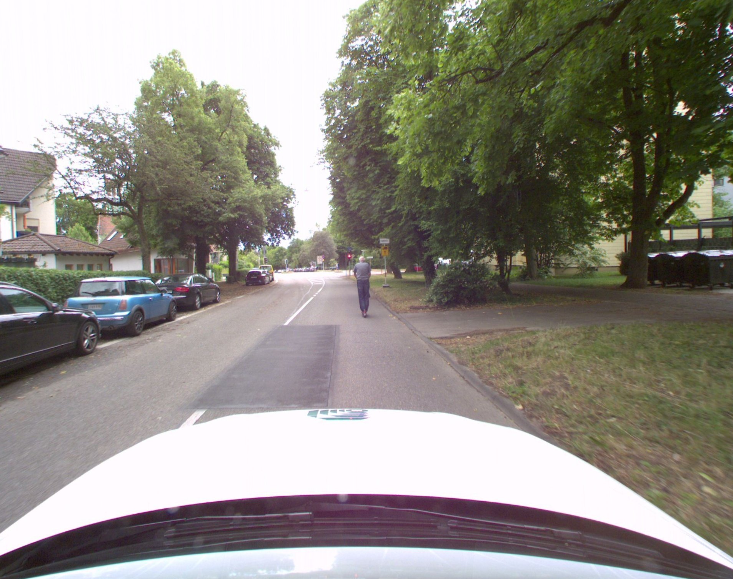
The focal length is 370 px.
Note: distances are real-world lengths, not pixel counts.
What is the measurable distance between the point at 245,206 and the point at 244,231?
1954mm

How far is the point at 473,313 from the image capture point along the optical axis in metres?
11.3

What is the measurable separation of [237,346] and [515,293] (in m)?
11.7

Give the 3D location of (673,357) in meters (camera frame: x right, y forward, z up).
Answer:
(4.07, 5.48, -0.88)

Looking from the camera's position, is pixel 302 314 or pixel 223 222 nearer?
pixel 302 314

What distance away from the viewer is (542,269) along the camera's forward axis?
79.1ft

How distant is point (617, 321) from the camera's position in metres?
9.01

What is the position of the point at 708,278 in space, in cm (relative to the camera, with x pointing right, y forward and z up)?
(1291, 1552, 46)

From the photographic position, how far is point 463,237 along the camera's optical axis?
1513 cm

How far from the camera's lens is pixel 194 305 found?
13.6 meters

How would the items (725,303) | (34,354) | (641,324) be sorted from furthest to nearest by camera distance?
(725,303) > (641,324) > (34,354)

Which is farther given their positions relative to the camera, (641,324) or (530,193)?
(530,193)

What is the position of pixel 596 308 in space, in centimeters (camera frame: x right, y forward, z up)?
(641, 1127, -49)

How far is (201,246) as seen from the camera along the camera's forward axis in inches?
941

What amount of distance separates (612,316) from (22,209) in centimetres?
3701

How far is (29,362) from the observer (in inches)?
207

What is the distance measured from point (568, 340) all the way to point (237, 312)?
33.2 ft

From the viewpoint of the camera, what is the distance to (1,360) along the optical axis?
453 centimetres

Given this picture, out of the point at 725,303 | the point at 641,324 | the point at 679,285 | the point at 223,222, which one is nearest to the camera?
the point at 641,324

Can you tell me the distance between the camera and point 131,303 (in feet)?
27.0

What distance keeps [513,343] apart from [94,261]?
27.2 meters

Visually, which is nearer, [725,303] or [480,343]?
[480,343]

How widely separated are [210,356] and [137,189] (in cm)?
1240
